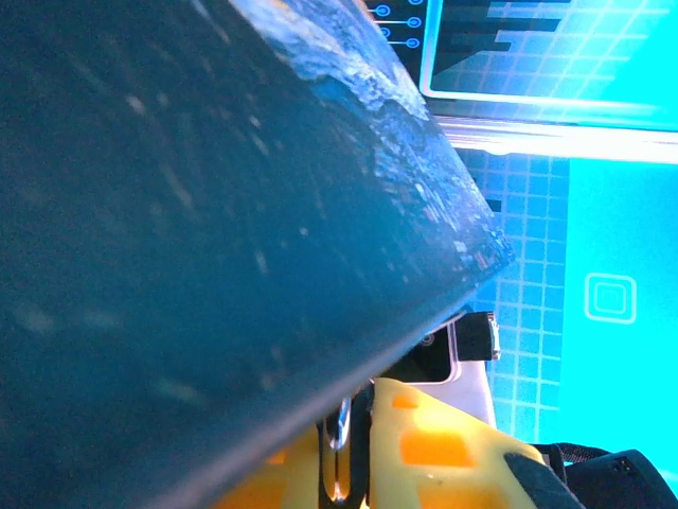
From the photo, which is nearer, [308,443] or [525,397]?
[308,443]

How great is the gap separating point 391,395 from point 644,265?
741 mm

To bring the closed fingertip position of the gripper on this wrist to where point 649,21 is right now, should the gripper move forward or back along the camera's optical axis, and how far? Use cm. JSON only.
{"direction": "forward", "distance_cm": 37.9}

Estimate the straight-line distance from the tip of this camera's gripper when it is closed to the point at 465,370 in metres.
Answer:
0.12

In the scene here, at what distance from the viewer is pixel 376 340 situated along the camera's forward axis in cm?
7.0

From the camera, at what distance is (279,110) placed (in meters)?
0.07

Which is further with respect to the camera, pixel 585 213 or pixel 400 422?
pixel 585 213

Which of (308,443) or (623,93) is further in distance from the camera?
(623,93)

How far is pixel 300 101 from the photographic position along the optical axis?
0.251 feet

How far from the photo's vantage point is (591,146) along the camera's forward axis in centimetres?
68.3

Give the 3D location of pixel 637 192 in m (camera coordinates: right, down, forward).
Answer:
(0.493, -0.101, 0.673)

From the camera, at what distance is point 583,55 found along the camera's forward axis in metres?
0.53

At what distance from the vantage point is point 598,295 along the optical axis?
64.9 centimetres

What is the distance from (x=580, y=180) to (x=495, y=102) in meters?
0.20

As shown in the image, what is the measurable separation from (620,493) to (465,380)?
9.0 cm

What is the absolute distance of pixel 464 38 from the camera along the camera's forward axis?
538mm

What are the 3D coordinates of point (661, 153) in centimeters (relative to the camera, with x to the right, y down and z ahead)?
(52.6, -16.4, 66.5)

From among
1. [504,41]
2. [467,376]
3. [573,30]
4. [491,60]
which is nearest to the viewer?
[467,376]

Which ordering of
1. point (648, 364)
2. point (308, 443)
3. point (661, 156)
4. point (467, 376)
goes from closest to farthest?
point (308, 443), point (467, 376), point (648, 364), point (661, 156)

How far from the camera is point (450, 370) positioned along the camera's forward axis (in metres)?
0.19

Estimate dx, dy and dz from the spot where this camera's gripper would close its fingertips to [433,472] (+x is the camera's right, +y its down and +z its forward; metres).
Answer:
(0.012, -0.003, -0.035)

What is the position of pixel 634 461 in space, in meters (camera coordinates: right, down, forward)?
(0.146, 0.103, 0.203)

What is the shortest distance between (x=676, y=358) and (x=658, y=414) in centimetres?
8.7

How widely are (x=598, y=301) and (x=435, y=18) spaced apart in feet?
1.60

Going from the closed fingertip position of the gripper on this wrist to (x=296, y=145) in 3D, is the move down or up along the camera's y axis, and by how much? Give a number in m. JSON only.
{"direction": "up", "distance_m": 0.053}

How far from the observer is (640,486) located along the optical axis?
193 millimetres

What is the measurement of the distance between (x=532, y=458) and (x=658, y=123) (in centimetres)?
78.5
